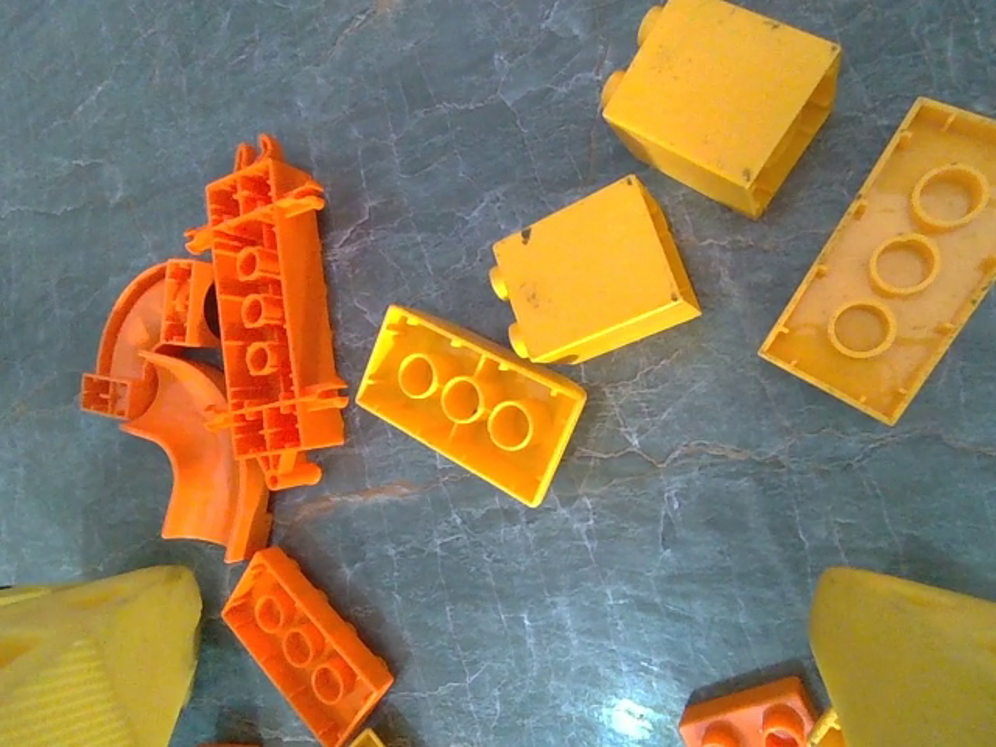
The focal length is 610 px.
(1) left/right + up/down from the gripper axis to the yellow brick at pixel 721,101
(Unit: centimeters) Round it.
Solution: 5 centimeters to the right, 7 centimeters up
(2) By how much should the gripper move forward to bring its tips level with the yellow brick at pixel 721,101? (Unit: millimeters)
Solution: 72 millimeters
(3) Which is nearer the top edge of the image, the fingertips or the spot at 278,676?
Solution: the fingertips
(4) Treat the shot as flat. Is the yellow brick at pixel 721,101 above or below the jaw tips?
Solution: above
